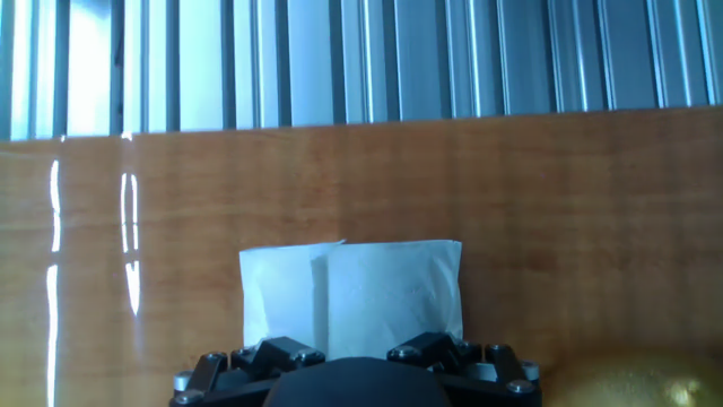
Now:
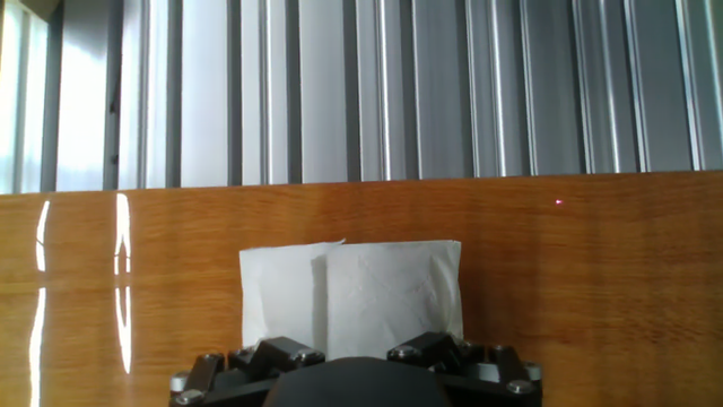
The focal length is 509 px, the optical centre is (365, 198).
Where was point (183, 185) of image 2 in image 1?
[182, 127]
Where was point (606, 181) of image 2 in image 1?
[575, 118]
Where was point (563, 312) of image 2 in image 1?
[535, 237]
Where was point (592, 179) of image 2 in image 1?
[562, 117]
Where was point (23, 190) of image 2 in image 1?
[37, 133]
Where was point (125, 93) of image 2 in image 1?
[127, 47]
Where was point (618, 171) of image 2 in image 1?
[586, 106]
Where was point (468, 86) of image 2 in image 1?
[444, 32]
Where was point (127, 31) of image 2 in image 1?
out of view
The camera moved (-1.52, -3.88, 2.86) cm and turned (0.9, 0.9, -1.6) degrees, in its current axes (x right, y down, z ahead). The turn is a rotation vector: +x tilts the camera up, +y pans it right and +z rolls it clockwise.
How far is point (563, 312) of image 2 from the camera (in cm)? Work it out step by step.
Match in image 1: (535, 237)
Lens distortion: small
Corrected for the turn = (535, 237) rotated by (-0.9, -0.9, 1.6) degrees = (525, 249)
Shift in y = 249 - 312 = -63 px
Pixels from centre = 249 - 198 = 51 px
Depth = (focal length × move down - pixels from centre × move ahead) / shift = (509 × (-3.88) - 51 × 2.86) / (-63) = (-1974.92 - 145.86) / (-63) = -2120.78 / (-63) = 33.7 cm
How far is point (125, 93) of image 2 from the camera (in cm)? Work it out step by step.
Match in image 1: (127, 47)
Lens distortion: small
Corrected for the turn = (127, 47) rotated by (-0.9, -0.9, 1.6) degrees = (123, 48)
Shift in y = 48 - 93 = -45 px
Pixels from centre = 48 - 198 = -150 px
Depth = (focal length × move down - pixels from centre × move ahead) / shift = (509 × (-3.88) - (-150) × 2.86) / (-45) = (-1974.92 - (-429)) / (-45) = -1545.92 / (-45) = 34.4 cm
